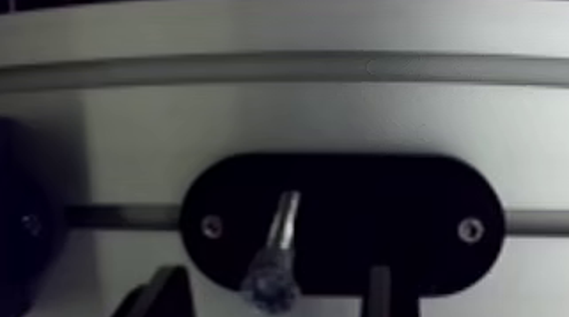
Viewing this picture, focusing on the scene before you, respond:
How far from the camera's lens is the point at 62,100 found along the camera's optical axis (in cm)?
23.4

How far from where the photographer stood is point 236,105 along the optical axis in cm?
22.4

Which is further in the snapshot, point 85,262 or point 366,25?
point 85,262

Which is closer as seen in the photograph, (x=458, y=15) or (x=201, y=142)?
(x=458, y=15)

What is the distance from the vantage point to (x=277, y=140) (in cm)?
22.3

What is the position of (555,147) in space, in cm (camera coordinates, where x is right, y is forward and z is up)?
(8.7, 20.8, 0.4)

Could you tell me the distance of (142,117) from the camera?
23.0 cm

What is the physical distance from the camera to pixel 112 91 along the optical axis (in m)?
0.230

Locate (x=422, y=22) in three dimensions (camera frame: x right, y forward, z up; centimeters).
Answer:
(4.3, 20.9, 4.4)

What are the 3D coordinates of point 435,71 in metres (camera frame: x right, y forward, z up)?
(0.048, 0.216, 0.029)

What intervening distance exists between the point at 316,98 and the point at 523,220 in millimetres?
80

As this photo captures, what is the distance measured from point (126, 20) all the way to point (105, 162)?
5.0 cm

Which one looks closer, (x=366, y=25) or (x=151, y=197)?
(x=366, y=25)

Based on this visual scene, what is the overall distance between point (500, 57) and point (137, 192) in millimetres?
131

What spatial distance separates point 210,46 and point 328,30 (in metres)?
0.039

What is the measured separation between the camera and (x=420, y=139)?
215 millimetres

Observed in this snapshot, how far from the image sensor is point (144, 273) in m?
0.238

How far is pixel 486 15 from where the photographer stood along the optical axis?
8.09 inches

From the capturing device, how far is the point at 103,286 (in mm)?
241

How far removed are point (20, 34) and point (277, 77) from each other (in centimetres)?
9.7
